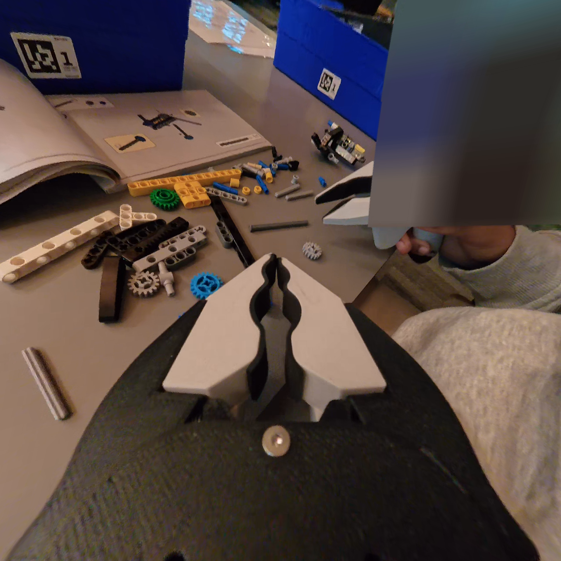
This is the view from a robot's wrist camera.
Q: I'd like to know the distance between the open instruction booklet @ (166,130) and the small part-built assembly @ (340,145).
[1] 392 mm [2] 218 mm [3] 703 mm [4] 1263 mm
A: [2] 218 mm
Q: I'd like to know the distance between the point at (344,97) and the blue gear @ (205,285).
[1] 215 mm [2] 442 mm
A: [2] 442 mm
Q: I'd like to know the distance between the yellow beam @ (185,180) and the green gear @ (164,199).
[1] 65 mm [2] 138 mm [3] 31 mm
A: [3] 31 mm
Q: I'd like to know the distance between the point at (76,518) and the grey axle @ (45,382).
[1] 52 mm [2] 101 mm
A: [2] 101 mm
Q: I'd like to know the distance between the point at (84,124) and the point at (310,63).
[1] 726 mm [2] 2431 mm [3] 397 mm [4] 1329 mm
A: [3] 397 mm
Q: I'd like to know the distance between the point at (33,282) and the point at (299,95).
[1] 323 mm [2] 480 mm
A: [2] 480 mm
